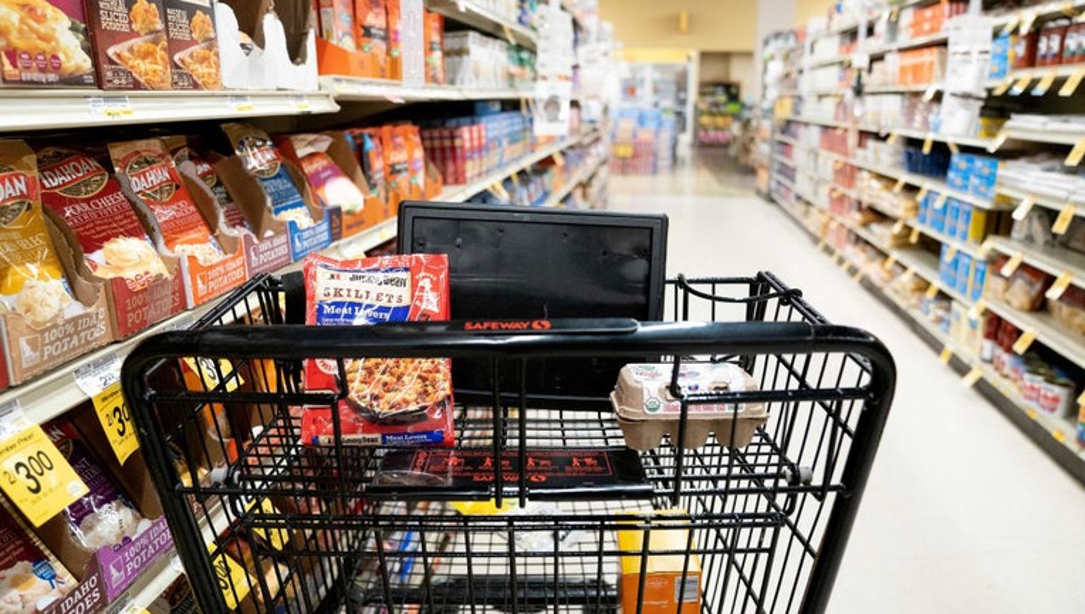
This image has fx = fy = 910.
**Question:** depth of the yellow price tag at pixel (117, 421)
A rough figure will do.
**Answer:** 1.5 meters

